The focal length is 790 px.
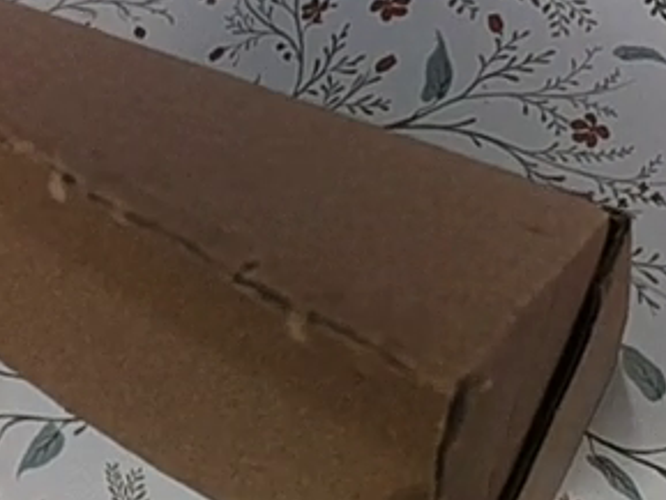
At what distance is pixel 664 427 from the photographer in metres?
0.25

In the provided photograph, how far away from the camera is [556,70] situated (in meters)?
0.30

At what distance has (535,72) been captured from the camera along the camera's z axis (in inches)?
11.84

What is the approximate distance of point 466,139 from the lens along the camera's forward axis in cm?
30.4

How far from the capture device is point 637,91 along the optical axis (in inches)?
11.23

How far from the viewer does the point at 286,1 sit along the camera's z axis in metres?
0.35

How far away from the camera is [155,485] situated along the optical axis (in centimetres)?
31.2

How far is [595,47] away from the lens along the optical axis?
0.29 meters

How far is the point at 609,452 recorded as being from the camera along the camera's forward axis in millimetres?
259

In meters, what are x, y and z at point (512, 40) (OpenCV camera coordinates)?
(0.073, -0.086, 0.308)

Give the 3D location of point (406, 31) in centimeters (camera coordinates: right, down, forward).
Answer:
(3.1, -9.3, 32.5)
